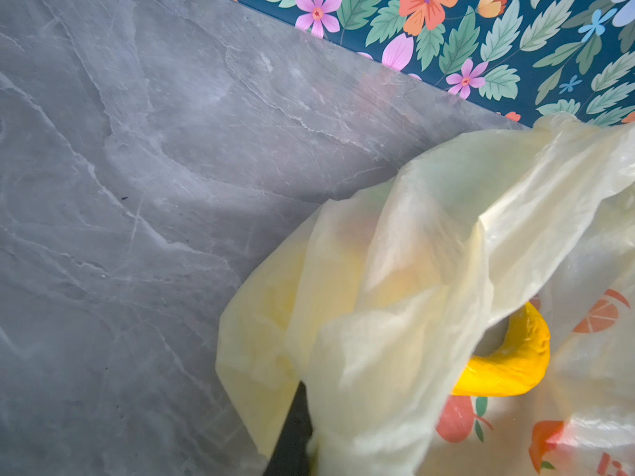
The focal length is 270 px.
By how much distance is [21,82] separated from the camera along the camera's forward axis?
182 millimetres

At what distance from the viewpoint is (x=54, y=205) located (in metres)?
0.159

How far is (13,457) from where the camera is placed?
0.114m

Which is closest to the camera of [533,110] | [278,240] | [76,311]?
[76,311]

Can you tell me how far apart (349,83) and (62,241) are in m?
0.295

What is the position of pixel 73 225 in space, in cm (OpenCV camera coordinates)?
(-14.1, -0.7, 15.8)

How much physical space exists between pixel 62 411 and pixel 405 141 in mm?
338

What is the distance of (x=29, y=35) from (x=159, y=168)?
0.136m

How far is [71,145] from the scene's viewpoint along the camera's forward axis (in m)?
0.176

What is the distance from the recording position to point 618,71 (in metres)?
0.404

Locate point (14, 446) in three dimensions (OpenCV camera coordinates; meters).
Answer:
(-0.129, 0.083, 0.115)

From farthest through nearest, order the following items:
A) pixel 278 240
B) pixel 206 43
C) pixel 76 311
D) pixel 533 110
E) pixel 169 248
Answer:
1. pixel 533 110
2. pixel 206 43
3. pixel 278 240
4. pixel 169 248
5. pixel 76 311

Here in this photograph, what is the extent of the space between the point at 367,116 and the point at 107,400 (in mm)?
306

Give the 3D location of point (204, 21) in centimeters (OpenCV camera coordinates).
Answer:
(-11.3, -20.3, 27.2)

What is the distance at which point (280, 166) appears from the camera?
0.746 feet

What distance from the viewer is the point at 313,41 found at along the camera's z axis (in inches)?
12.87

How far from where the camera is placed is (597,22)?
1.146 feet

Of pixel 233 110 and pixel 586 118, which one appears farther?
pixel 586 118

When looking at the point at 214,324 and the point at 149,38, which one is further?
the point at 149,38

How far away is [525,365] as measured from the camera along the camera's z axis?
0.177m

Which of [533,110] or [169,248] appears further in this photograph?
[533,110]

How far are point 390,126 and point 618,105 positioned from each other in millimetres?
475

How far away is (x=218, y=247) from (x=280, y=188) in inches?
2.66
